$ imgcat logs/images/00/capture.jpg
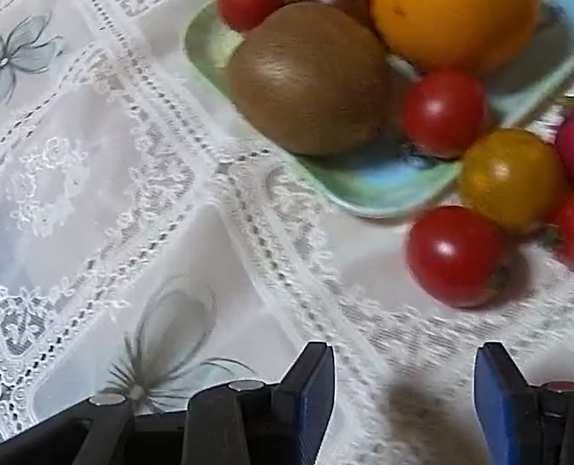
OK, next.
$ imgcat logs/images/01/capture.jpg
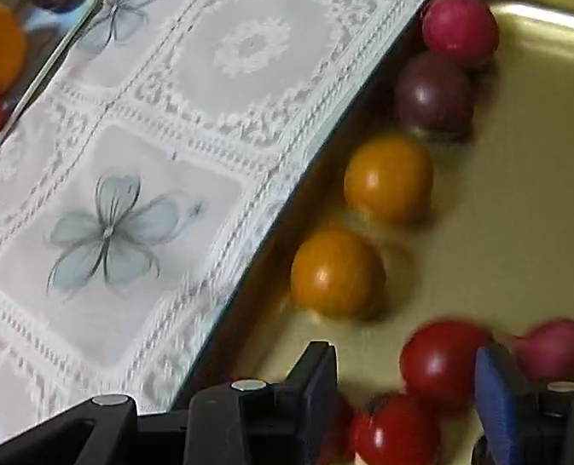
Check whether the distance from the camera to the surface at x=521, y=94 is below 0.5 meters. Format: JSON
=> {"value": true}
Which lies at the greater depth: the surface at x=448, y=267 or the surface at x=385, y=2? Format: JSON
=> {"value": "surface at x=385, y=2"}
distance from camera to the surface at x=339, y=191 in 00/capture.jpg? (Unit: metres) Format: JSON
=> {"value_m": 0.234}
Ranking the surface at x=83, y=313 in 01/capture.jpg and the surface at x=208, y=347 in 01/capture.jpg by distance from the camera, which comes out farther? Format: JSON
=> {"value": "surface at x=83, y=313 in 01/capture.jpg"}
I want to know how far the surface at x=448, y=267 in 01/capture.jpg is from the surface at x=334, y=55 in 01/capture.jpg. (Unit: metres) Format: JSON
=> {"value_m": 0.133}
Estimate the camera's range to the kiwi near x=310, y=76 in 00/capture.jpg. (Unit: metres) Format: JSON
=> {"value_m": 0.215}
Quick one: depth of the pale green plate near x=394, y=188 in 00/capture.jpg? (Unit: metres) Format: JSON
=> {"value_m": 0.232}
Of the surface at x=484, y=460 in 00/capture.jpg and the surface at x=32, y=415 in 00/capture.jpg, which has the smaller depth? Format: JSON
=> {"value": "surface at x=484, y=460 in 00/capture.jpg"}
